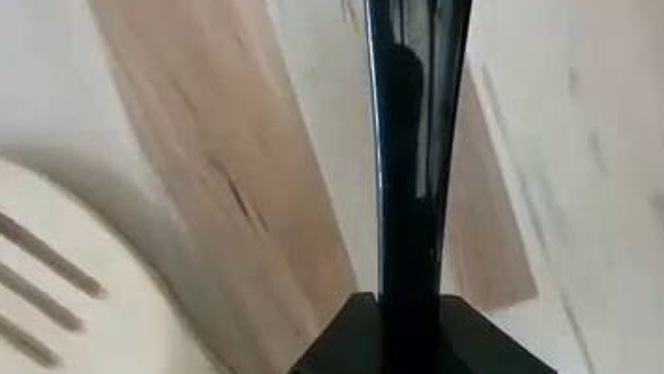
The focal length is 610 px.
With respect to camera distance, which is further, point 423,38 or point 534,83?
point 534,83

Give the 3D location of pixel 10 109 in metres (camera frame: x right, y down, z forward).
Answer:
(-0.087, -0.021, 0.167)

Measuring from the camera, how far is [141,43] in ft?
0.537

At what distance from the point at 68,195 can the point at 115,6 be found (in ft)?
0.169

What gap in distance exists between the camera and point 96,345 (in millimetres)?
166

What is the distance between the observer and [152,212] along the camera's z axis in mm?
164

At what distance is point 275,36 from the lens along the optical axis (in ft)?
0.527

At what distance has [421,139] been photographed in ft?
0.272

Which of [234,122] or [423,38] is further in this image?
[234,122]

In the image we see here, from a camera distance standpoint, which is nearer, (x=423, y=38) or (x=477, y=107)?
(x=423, y=38)

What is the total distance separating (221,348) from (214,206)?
3.9cm

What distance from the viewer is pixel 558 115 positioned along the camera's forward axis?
0.507 feet

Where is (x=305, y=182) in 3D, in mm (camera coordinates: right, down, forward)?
(-7, -1, 161)

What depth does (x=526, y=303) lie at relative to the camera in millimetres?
156

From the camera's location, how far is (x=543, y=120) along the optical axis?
155 mm

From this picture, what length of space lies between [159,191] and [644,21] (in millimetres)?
132

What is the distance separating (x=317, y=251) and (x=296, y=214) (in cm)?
1.1

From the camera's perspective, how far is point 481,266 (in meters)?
0.157

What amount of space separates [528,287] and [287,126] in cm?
7.6

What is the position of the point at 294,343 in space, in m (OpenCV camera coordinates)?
(-0.010, 0.042, 0.162)
